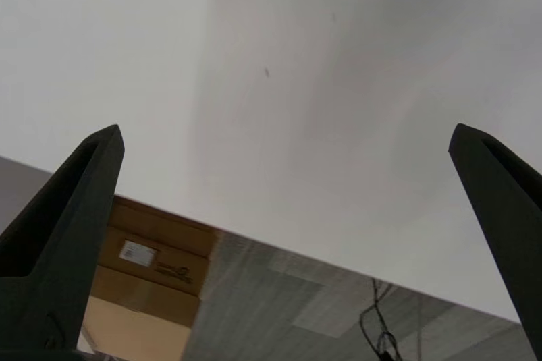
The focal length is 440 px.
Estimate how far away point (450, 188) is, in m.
0.225
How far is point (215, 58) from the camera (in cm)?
20.0
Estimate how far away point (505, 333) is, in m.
1.493
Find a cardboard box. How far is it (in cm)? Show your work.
Position in the image: (136, 255)
Endpoints: (147, 280), (160, 242)
Apparent size = √((160 - 147)² + (280 - 242)²) = 40 px
Physical size ≈ 8.6 cm
Distance = focal length · physical size / apparent size = 440 · 8.6 / 40 = 94.6 cm
